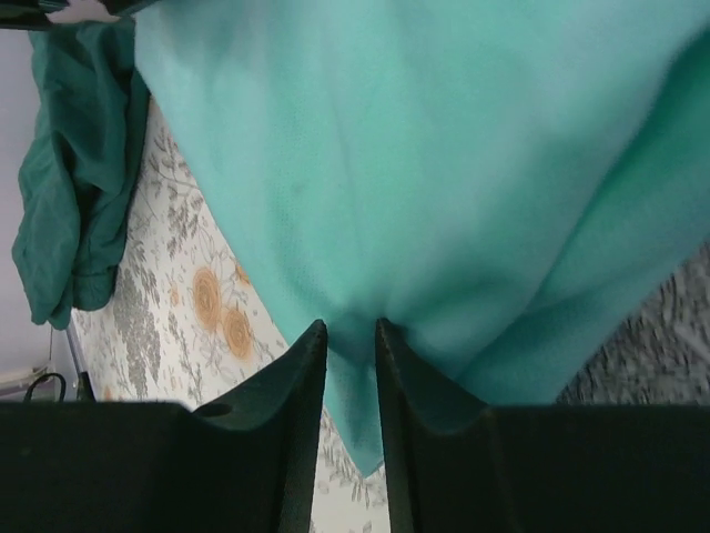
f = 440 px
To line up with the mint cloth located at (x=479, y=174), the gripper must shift right.
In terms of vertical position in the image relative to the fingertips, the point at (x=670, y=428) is further down.
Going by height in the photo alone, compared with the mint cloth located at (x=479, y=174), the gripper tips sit lower.
